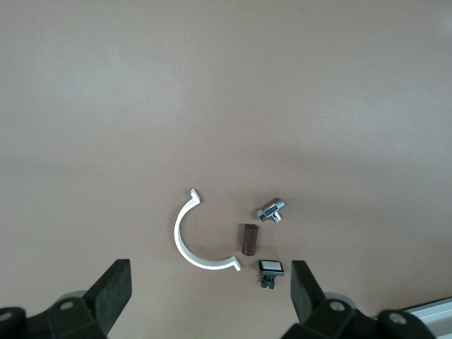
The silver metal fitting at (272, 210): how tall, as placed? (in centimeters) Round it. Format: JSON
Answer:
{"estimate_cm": 2}
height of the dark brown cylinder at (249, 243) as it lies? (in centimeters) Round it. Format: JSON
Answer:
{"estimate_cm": 2}
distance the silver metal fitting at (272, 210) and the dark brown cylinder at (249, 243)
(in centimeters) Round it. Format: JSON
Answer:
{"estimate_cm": 9}
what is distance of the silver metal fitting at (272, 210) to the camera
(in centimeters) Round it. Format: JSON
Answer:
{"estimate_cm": 56}
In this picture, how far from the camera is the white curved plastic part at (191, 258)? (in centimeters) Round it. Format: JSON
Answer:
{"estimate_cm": 58}
